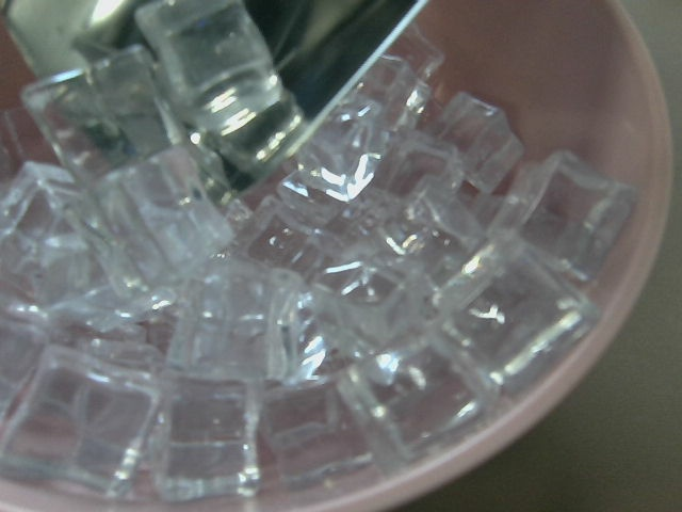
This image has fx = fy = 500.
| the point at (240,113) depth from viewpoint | 12.9 centimetres |
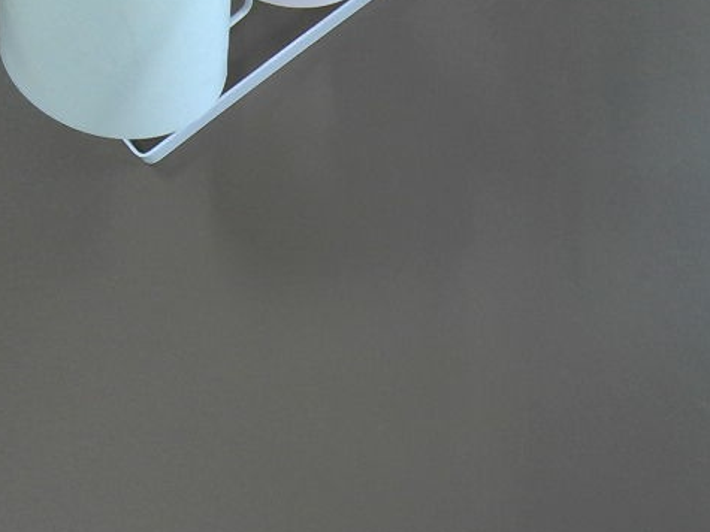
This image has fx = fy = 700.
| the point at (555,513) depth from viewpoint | 33.0 centimetres |
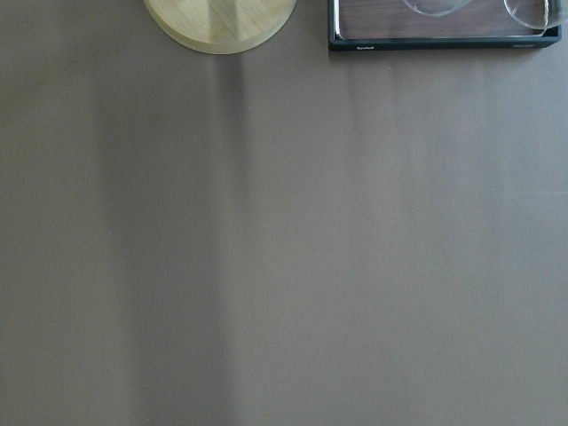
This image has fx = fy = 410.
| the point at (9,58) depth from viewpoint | 38.9 centimetres |
